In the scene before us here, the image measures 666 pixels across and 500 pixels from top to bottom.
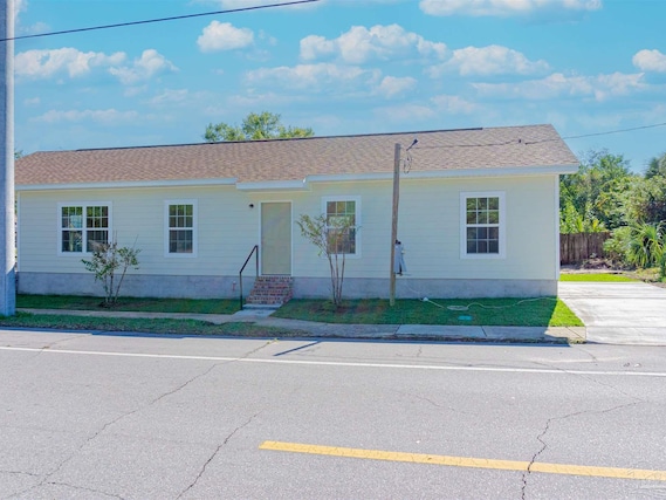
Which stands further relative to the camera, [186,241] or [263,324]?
[186,241]

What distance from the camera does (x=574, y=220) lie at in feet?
97.7

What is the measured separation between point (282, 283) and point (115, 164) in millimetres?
8035

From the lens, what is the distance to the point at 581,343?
10414mm

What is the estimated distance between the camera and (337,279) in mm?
15189

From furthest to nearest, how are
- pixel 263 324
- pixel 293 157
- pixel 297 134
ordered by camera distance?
pixel 297 134 > pixel 293 157 > pixel 263 324

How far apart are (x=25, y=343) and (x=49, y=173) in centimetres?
1063

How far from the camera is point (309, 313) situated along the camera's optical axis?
1407 centimetres

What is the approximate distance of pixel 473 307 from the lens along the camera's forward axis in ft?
46.1

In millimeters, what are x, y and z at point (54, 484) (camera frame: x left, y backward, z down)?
(2068, -4111, 1738)

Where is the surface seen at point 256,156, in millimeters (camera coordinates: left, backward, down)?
(2635, -19355, -3240)

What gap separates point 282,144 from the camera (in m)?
20.5

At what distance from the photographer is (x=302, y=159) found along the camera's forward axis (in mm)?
18135

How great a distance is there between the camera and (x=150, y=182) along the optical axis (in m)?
17.0

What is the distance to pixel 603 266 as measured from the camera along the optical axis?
85.5 ft

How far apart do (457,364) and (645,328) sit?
547 cm

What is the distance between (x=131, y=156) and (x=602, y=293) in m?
16.6

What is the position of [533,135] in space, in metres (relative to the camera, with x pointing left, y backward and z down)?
(-6.29, -17.84, -3.61)

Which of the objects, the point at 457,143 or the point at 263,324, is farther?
the point at 457,143

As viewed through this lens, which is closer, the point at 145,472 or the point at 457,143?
the point at 145,472

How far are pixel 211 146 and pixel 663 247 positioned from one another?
17.8 m

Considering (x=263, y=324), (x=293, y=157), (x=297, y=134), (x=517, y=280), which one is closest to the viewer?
(x=263, y=324)

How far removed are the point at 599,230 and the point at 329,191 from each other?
18466mm
